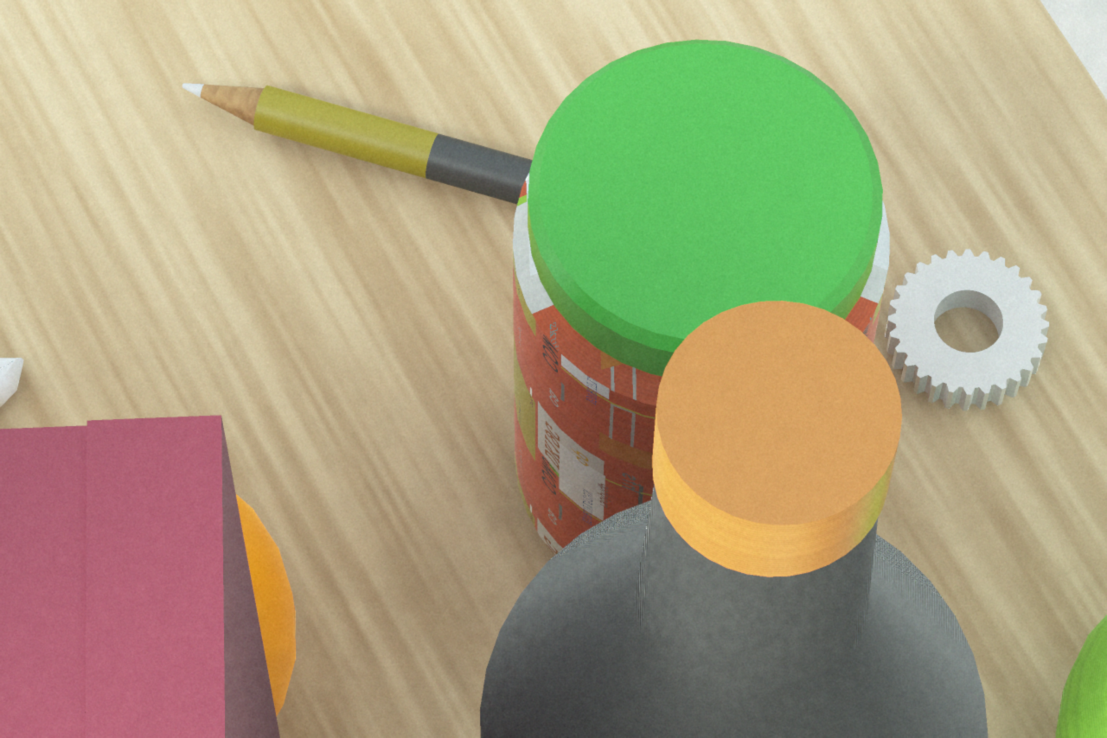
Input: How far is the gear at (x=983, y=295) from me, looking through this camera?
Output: 31.4 in
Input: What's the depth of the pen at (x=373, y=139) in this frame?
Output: 31.9 in
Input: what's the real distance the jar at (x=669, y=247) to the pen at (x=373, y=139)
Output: 6.0 in
